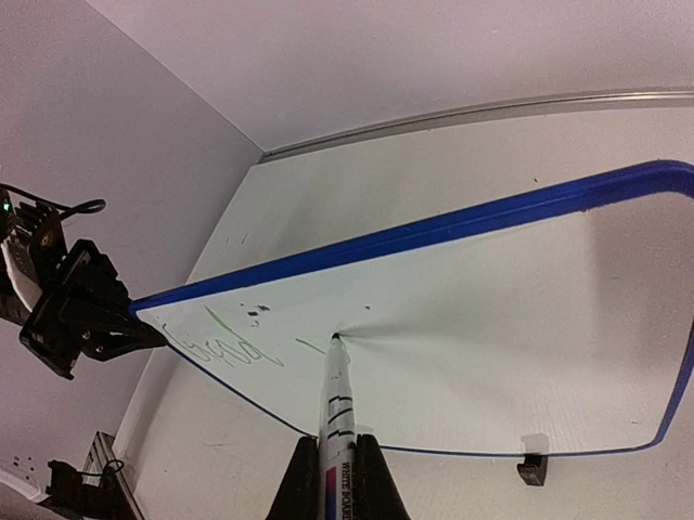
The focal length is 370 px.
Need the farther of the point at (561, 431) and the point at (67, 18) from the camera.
The point at (67, 18).

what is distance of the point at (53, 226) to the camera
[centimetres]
18.8 cm.

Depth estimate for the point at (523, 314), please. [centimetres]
10.5 cm.

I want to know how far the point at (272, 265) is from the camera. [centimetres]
12.9 cm.

